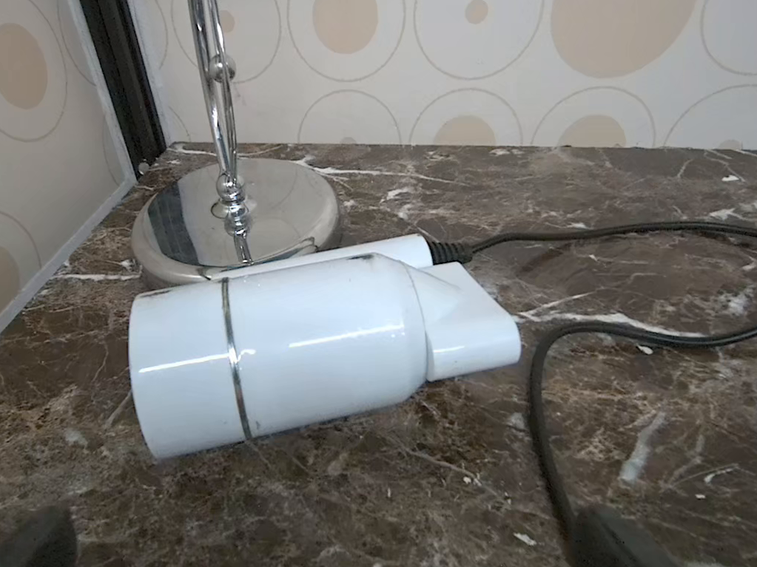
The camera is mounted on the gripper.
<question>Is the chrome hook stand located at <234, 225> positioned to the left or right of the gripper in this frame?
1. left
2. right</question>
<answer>1</answer>
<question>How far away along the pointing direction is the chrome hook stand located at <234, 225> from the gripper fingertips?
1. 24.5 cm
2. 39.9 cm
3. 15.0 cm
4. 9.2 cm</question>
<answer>1</answer>
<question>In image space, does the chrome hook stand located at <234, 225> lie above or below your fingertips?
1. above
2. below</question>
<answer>1</answer>
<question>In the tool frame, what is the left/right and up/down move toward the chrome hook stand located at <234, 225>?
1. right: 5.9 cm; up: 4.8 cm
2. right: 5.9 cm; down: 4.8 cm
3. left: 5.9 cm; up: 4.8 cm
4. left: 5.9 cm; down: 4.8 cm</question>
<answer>4</answer>
